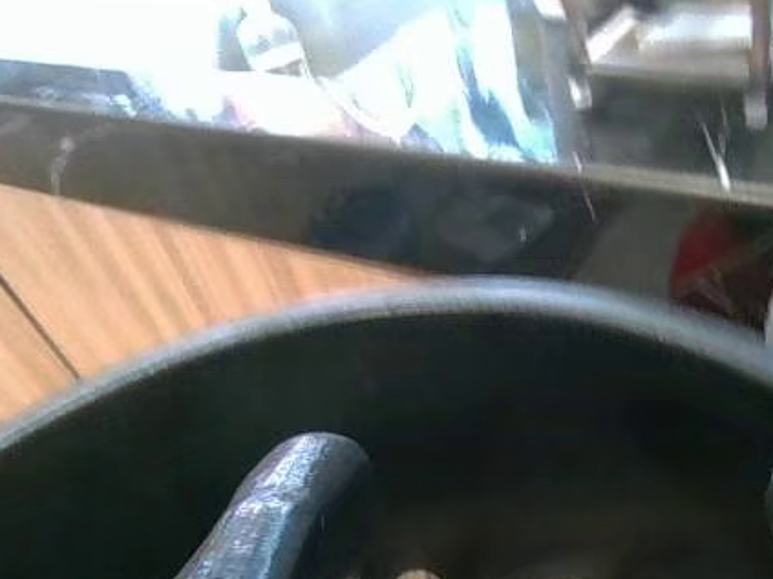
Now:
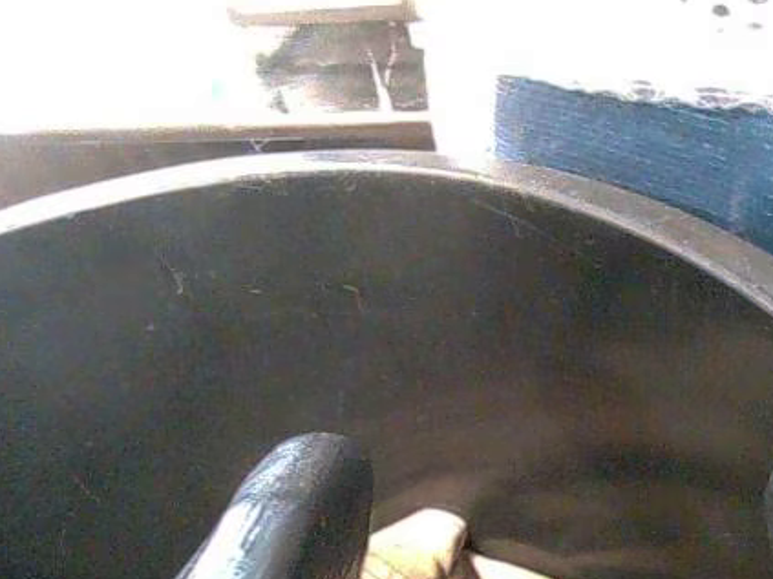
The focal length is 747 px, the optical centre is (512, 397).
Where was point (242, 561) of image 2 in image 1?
on the gripper
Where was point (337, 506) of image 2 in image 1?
on the gripper
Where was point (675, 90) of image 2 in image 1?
out of view
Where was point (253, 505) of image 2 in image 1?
on the gripper
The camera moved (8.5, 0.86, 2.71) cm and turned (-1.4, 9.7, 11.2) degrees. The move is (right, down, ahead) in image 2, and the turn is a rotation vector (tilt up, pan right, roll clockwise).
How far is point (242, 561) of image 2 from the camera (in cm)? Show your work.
Match in image 1: it moves with the camera, so can't triangulate
Depth ≈ 6.6 cm
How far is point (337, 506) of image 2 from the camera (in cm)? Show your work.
Match in image 1: it moves with the camera, so can't triangulate
Depth ≈ 8.4 cm
